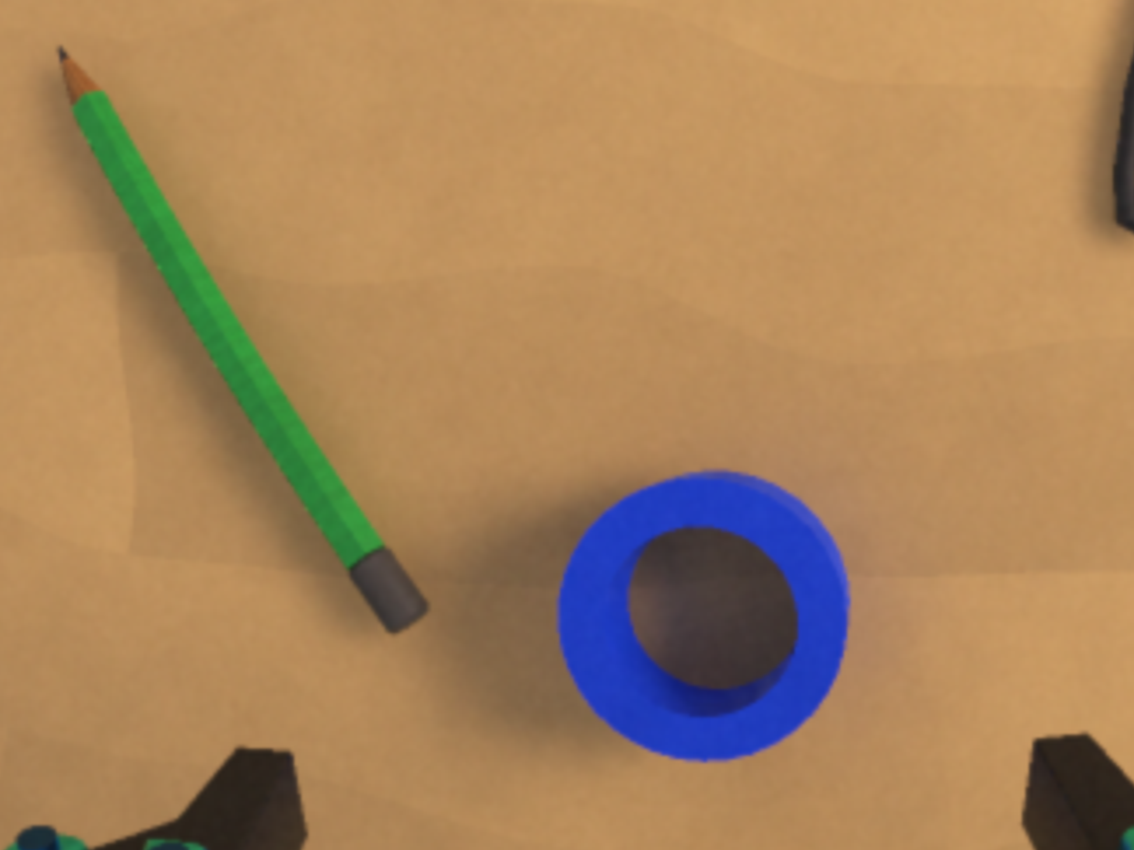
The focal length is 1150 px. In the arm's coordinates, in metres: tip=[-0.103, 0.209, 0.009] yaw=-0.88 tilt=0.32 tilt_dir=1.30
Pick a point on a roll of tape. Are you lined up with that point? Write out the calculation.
Roll of tape: at (656, 690)
Where the gripper would land: (742, 658)
Gap right in the image ≈ -0.013 m
Gap up in the image ≈ -0.003 m
Image right, in the arm's axes = (cos(yaw), sin(yaw)) = (cos(-0.88), sin(-0.88)) = (0.637, -0.771)
Image up, in the arm's axes = (-sin(yaw), cos(yaw)) = (0.771, 0.637)
Move = gap right * image right + gap up * image up = -0.013 * (0.637, -0.771) + (-0.003) * (0.771, 0.637) = (-0.011, 0.008) m
New position = tip + move = (-0.103, 0.209) + (-0.011, 0.008) = (-0.114, 0.217) m
Distance to move = sqrt((-0.011)^2 + 0.008^2) = 0.014 m
Lined up (within 0.02 m)? 0.014 < 0.02, so yes
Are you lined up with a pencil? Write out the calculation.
Pencil: at (243, 362)
Where the gripper would land: (742, 658)
Gap right in the image ≈ -0.094 m
Gap up in the image ≈ 0.054 m
Image right, in the arm's axes = (cos(yaw), sin(yaw)) = (cos(-0.88), sin(-0.88)) = (0.637, -0.771)
Image up, in the arm's axes = (-sin(yaw), cos(yaw)) = (0.771, 0.637)
Move = gap right * image right + gap up * image up = -0.094 * (0.637, -0.771) + 0.054 * (0.771, 0.637) = (-0.018, 0.107) m
New position = tip + move = (-0.103, 0.209) + (-0.018, 0.107) = (-0.121, 0.316) m
Distance to move = sqrt((-0.018)^2 + 0.107^2) = 0.109 m
Lined up (within 0.02 m)? 0.109 >= 0.02, so no
